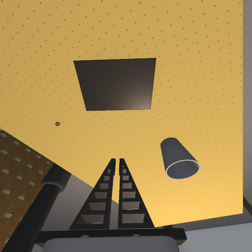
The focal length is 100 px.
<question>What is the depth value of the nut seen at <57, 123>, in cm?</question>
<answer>25.4 centimeters</answer>
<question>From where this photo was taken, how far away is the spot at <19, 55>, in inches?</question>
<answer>7.2 inches</answer>
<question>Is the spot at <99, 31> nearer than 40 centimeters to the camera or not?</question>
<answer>yep</answer>
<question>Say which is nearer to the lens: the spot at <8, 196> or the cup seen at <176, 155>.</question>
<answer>the cup seen at <176, 155></answer>
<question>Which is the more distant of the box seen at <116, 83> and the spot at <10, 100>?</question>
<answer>the spot at <10, 100></answer>
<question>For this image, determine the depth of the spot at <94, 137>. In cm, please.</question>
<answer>28.4 centimeters</answer>
